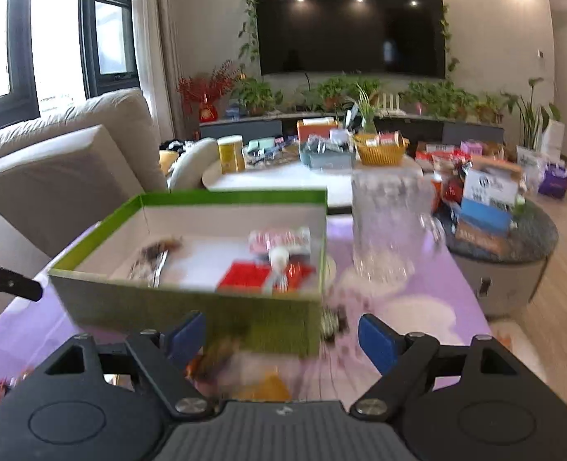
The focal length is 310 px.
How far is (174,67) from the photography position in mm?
2160

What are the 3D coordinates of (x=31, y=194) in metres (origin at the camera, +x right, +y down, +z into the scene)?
(-0.660, -0.103, 0.600)

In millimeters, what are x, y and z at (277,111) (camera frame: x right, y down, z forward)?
(-45, -982, 2396)

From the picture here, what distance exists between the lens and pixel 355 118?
1258 mm

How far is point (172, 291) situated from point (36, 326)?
8.85 inches

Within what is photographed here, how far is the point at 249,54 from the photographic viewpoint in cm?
223.5

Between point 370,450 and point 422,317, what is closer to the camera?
point 370,450

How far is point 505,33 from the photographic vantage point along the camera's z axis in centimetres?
185.1

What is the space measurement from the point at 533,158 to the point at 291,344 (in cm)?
276.8

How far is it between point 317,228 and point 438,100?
2.439m

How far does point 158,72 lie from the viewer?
2032mm

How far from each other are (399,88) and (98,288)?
8.718 feet

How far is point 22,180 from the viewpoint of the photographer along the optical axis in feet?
1.834

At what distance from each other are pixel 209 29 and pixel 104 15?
908 millimetres

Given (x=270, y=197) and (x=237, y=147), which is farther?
(x=237, y=147)

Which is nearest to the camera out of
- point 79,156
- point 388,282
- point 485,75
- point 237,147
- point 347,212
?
point 388,282

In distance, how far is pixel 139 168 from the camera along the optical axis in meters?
0.700

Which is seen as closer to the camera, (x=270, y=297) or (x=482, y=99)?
(x=270, y=297)

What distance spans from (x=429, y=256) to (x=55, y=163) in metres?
0.727

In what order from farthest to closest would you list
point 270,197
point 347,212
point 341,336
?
point 347,212 → point 270,197 → point 341,336

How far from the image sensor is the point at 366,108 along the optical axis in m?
1.167

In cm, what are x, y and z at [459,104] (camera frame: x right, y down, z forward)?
(148.0, -107.6, 213.3)

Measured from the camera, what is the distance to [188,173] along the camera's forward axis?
94.1cm
